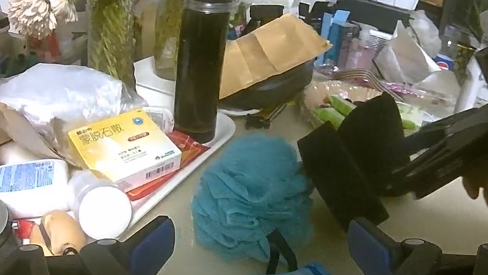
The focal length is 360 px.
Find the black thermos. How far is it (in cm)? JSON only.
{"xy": [201, 56], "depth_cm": 45.1}
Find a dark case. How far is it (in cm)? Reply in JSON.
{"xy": [273, 89], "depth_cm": 58.6}
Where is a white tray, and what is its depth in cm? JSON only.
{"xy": [150, 201], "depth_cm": 36.8}
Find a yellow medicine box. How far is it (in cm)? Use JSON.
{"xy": [126, 146], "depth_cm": 40.2}
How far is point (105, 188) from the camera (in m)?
0.295
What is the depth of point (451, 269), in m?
0.082
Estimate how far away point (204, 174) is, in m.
0.344
